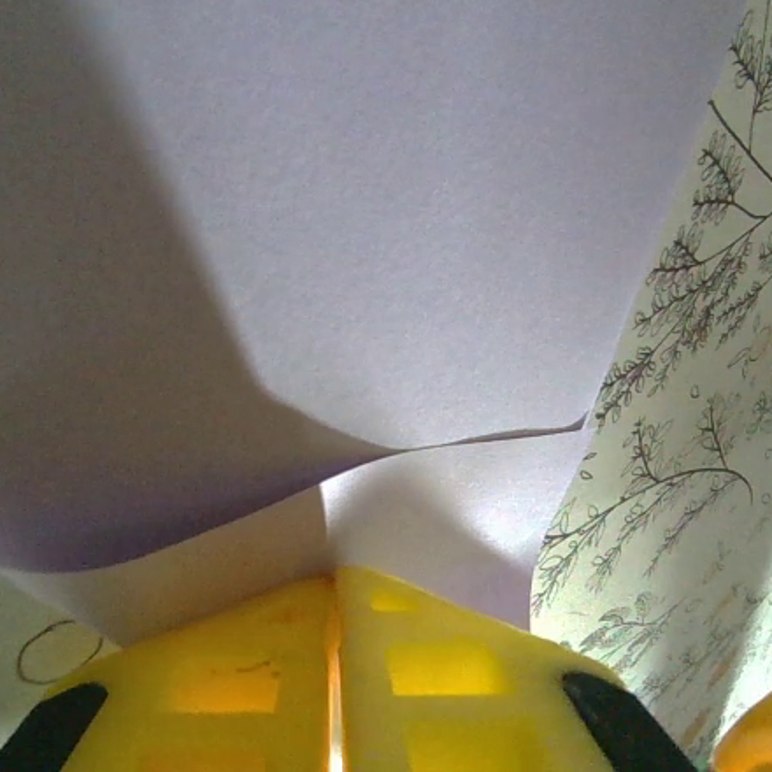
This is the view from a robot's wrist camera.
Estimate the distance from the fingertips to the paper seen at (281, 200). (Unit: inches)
Distance is 2.2in.
